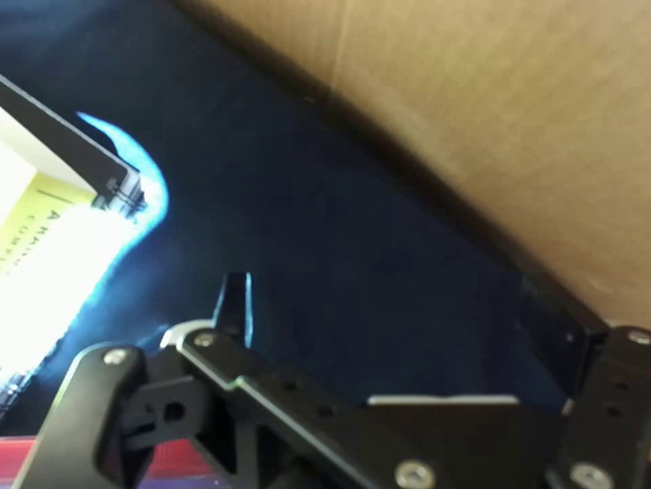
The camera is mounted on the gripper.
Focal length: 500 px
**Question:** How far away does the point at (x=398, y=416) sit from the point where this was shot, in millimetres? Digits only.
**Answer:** 93

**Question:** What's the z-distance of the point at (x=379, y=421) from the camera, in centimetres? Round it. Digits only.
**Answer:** 8

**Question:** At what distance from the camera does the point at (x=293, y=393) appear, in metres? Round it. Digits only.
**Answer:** 0.09

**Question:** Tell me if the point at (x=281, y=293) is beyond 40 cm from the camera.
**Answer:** Nope.

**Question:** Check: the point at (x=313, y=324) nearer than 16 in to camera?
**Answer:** Yep.

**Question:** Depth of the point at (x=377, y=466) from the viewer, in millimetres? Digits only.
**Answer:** 71

